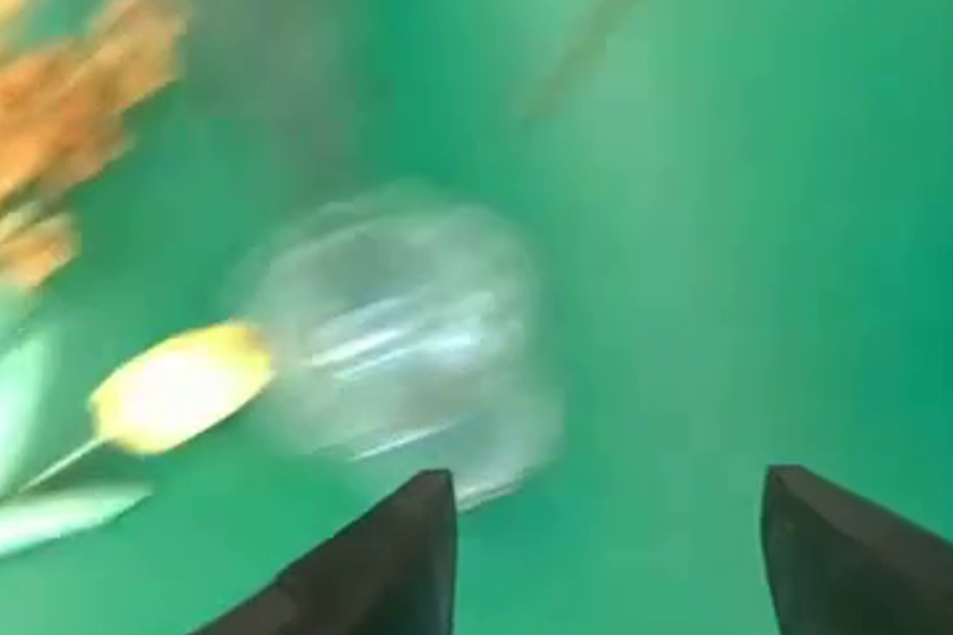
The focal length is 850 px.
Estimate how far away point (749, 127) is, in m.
0.314
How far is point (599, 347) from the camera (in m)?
0.286
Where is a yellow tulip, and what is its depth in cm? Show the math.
Pixel: (198, 376)
Endpoints: (155, 346), (202, 431)
Apparent size = sqrt((202 - 155)^2 + (431 - 346)^2) = 97 px
Actual size: about 3.3 cm
Depth = focal length * actual size / apparent size = 850 * 3.3 / 97 = 28.9 cm
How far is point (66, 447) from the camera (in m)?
0.318
